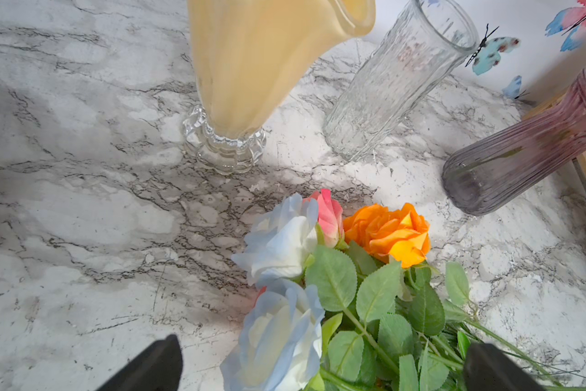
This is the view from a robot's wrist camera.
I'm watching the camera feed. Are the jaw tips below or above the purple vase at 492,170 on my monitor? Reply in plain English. In the image, the jaw tips are below the purple vase at 492,170.
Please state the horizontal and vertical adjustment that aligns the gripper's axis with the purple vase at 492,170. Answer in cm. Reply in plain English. Aligning the claw with the purple vase at 492,170 in the gripper's own frame takes 23.0 centimetres to the right and 8.5 centimetres down.
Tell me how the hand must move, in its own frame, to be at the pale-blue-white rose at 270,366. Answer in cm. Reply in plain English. In the end effector's own frame, reaching the pale-blue-white rose at 270,366 takes a move of 2.9 centimetres to the left, 7.8 centimetres down and 4.9 centimetres forward.
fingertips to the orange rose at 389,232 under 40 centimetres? yep
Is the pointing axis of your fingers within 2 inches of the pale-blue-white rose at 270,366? nope
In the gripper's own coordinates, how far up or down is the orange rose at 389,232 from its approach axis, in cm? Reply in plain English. The up/down offset of the orange rose at 389,232 from the tool axis, in the gripper frame, is 8.1 centimetres down.
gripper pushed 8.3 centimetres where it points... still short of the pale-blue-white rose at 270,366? nope
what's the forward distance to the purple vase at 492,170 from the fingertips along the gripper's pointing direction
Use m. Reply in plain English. The purple vase at 492,170 lies ahead of the gripper tips, along the gripper axis, by 0.313 metres.
